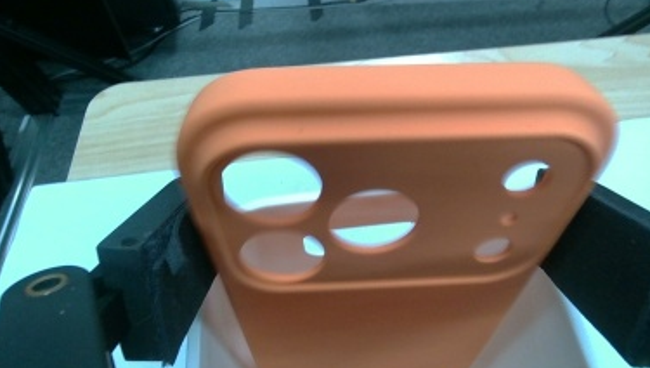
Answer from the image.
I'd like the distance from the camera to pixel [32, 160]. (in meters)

It's roughly 1.060 meters from the lens.

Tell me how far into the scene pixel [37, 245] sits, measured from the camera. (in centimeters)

Pixel [37, 245] sits about 21.4 centimeters away.

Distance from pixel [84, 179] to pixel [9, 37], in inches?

roughly 40.7 inches

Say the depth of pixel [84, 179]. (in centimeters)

It's about 23.7 centimeters away.

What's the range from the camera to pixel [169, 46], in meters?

1.354 meters.

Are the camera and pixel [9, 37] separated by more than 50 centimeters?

yes

